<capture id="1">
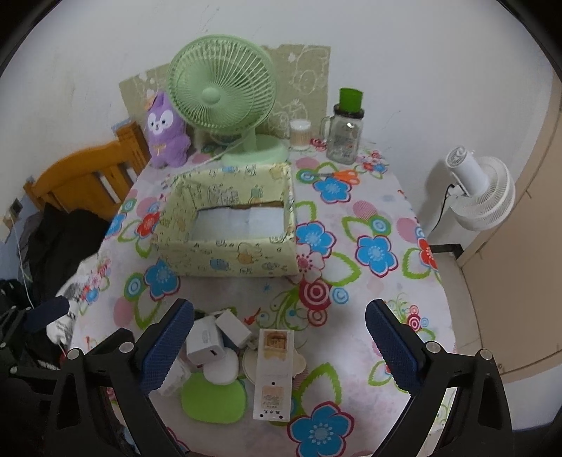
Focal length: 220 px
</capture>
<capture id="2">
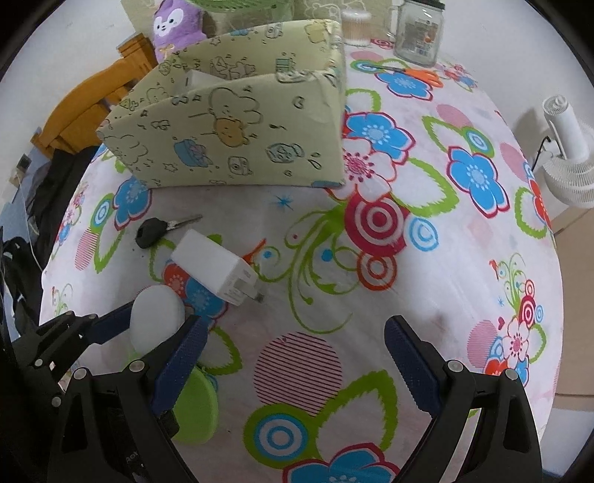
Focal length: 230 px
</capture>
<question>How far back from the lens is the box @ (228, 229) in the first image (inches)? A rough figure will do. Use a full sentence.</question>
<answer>The box @ (228, 229) in the first image sits 15 inches from the camera.</answer>
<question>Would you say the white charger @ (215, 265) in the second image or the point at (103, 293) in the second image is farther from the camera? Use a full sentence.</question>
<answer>Of the white charger @ (215, 265) in the second image and the point at (103, 293) in the second image, the one farther from the camera is the point at (103, 293) in the second image.</answer>
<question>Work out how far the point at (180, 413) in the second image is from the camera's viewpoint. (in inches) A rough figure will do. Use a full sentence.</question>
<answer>The point at (180, 413) in the second image lies at roughly 5 inches from the camera.</answer>
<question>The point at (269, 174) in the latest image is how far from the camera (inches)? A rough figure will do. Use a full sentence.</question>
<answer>Relative to the camera, the point at (269, 174) in the latest image sits at a depth of 6 inches.</answer>
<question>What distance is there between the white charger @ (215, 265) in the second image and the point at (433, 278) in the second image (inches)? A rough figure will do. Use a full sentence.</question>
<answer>The segment joining the white charger @ (215, 265) in the second image and the point at (433, 278) in the second image has a length of 6 inches.</answer>
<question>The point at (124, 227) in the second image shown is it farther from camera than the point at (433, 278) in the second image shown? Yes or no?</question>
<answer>yes</answer>
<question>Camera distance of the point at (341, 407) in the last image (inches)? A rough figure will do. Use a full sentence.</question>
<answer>Along the camera's viewing axis, the point at (341, 407) in the last image is 5 inches out.</answer>
